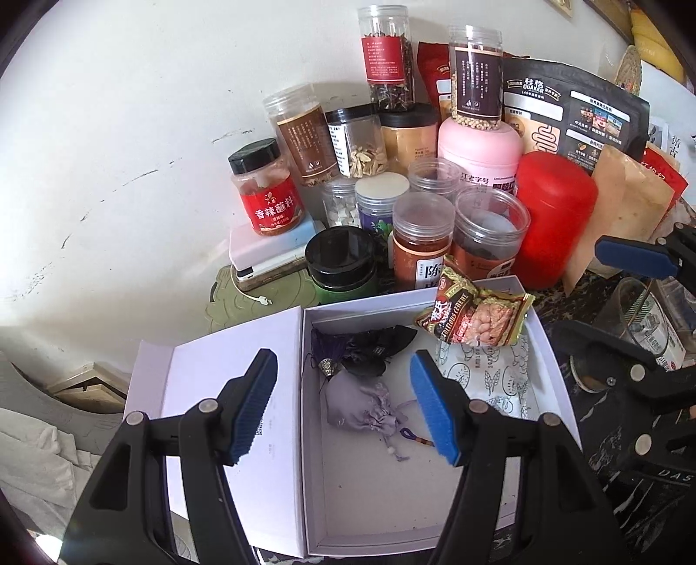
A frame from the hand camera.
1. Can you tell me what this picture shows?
Black gripper fingers with blue tips reach over an open pale box holding small pouches and a snack packet, with many jars and food bags crowded behind it against a white wall.
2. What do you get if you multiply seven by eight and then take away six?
Fifty
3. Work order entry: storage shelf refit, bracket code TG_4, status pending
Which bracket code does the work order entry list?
The work order lists bracket code TG_4.
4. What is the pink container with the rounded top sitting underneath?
A clear jar with a dark label
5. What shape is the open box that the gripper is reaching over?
The open box is rectangular.
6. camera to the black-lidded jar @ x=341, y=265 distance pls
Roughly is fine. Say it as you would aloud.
Twenty-six centimetres
